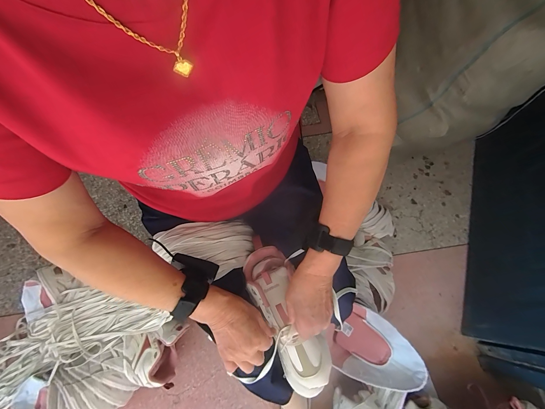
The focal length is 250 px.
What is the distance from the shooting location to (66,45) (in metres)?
0.150

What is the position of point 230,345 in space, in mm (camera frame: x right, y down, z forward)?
(-59, 198, 356)

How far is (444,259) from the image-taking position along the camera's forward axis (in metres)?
0.867

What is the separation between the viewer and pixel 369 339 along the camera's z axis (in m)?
0.616

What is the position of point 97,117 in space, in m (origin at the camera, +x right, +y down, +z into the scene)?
(-0.127, -0.063, 0.179)

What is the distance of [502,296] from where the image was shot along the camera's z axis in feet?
2.345

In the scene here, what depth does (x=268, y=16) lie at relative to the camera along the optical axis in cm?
17.3

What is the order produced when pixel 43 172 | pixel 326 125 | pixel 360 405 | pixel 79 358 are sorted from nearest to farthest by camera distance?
pixel 43 172, pixel 360 405, pixel 79 358, pixel 326 125

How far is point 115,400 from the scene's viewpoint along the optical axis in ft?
2.178

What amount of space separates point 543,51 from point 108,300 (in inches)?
48.54

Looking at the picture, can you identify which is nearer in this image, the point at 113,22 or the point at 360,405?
the point at 113,22

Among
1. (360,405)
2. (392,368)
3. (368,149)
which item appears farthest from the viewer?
(360,405)

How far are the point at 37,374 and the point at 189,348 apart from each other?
447 millimetres

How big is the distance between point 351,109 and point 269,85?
0.118m

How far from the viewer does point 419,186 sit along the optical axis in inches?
38.48

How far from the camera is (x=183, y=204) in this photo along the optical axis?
379 millimetres

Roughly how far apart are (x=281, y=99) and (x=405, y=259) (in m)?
0.845

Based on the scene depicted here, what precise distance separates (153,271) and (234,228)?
18.0cm

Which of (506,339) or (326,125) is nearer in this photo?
(506,339)

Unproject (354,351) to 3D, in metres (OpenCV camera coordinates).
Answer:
(0.198, 0.358, 0.626)

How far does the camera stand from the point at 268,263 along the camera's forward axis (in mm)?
475

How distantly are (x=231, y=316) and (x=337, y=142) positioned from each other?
0.279m

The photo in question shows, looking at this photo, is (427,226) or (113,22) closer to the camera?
(113,22)
